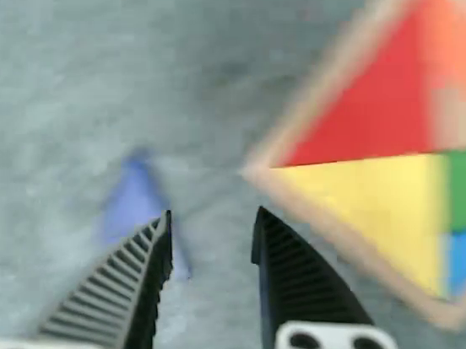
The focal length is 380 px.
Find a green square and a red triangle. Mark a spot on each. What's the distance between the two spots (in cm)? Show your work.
Green square: pixel (465, 164), depth ≈ 16.3 cm
Red triangle: pixel (377, 119), depth ≈ 16.1 cm
Gap in the image plane ≈ 4.3 cm
Depth gap = 16.3 - 16.1 = 0.2 cm
Distance = sqrt(gap in the image plane^2 + depth gap^2) = sqrt(4.3^2 + 0.2^2) = 4.3 cm
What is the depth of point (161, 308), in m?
0.191
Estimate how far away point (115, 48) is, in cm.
17.0
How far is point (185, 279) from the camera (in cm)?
18.8
